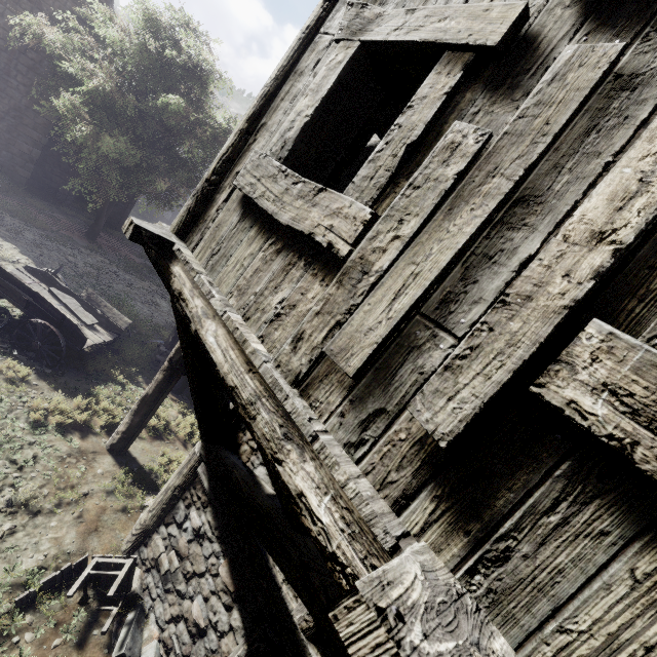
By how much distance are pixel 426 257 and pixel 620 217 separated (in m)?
0.65

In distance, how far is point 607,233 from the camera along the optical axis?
1.09 meters

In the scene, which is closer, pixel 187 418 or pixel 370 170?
pixel 370 170

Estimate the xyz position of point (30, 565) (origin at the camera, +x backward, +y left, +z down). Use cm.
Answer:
(-452, 411, 326)

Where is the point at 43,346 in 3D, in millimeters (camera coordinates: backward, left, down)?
(-7699, 6677, 421)

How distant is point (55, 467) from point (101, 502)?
100cm

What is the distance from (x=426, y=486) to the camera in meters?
1.23

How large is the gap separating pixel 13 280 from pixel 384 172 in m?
9.72

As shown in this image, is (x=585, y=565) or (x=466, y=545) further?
(x=466, y=545)

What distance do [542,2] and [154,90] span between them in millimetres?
18198

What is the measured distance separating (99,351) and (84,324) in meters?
1.09

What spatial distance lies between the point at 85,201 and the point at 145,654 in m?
26.2

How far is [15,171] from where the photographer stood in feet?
57.5

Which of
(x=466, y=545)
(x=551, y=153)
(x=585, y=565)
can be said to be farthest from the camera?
(x=551, y=153)

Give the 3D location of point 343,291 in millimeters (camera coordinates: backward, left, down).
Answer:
(-1650, -75, -188)

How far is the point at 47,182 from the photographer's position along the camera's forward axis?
19.2 metres

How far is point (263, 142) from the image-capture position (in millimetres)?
2539

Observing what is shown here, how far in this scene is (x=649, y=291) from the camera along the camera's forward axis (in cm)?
104

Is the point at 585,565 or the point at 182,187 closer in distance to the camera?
the point at 585,565

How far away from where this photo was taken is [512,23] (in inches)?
59.2

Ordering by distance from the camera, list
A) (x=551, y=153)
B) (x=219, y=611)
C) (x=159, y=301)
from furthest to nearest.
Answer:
(x=159, y=301) > (x=219, y=611) > (x=551, y=153)

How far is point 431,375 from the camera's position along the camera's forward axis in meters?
1.34

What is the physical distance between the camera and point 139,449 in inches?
298
